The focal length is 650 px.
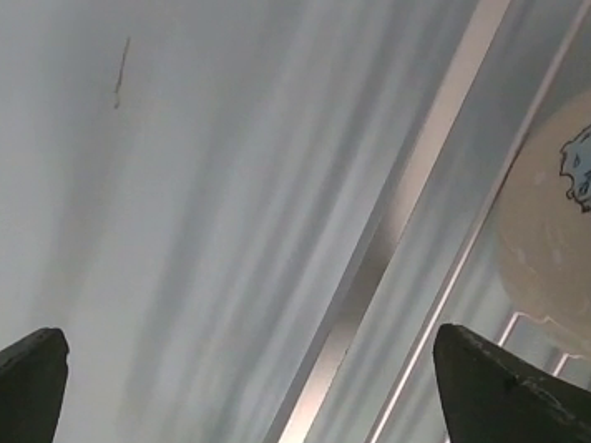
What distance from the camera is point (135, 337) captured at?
0.251 meters

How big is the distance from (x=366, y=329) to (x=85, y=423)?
0.120 metres

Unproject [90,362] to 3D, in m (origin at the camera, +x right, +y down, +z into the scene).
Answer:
(-0.082, 0.056, 0.252)

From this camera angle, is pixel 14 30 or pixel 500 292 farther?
pixel 500 292

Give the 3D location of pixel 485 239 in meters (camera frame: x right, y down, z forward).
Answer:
(0.071, 0.007, 0.250)

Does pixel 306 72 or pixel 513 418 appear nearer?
pixel 513 418

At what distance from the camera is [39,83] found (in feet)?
0.757

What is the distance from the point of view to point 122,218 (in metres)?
0.242

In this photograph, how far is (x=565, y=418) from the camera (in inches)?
3.59

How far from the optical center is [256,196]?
0.243 m

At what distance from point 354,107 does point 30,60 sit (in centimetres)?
11.7

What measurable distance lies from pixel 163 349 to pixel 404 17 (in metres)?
0.152

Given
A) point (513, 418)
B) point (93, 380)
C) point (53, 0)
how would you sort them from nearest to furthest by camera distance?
point (513, 418), point (53, 0), point (93, 380)

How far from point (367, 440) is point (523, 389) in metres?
0.171

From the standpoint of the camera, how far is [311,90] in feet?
0.776

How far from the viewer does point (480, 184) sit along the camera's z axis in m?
0.246

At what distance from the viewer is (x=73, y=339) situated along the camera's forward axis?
250 mm

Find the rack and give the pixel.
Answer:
(384, 243)
